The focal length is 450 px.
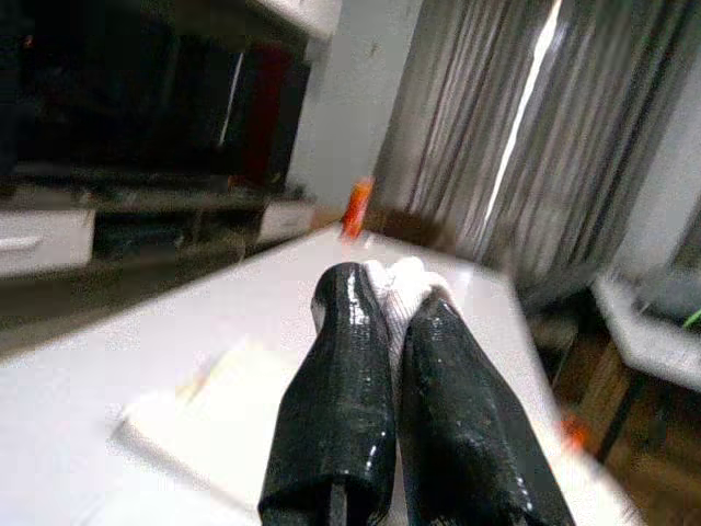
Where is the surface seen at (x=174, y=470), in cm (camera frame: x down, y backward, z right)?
(20.0, -42.3, -16.8)

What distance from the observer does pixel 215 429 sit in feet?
1.540

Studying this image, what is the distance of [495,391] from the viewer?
0.064 metres

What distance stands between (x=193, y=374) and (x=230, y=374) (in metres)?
0.053

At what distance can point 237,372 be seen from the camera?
55.7 centimetres

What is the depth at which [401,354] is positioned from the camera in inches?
3.12

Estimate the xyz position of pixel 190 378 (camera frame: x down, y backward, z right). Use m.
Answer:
(0.147, -0.556, -0.201)

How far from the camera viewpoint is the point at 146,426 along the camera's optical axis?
0.449 metres

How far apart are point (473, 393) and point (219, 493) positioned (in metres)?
0.424

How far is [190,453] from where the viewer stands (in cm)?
43.6

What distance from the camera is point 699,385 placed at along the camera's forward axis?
1.038 meters

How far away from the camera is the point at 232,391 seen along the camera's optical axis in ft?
1.712

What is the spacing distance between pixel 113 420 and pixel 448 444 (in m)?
0.500

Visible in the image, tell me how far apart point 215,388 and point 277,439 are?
50.2 cm

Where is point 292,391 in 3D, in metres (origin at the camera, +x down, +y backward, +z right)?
(0.019, -0.066, -0.008)

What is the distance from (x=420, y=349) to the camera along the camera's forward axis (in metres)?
0.073
